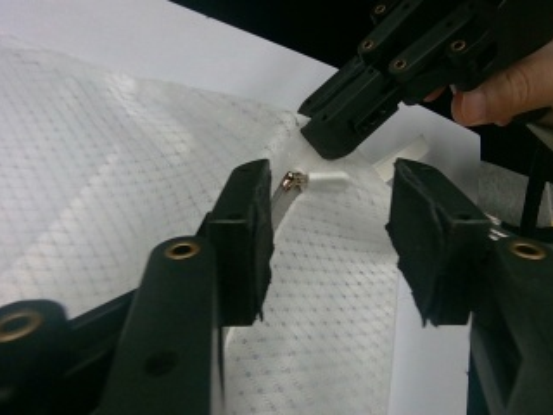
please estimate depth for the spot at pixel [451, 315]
0.084 m
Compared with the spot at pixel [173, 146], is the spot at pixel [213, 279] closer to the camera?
yes
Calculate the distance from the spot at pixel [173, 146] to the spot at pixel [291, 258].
0.098 m
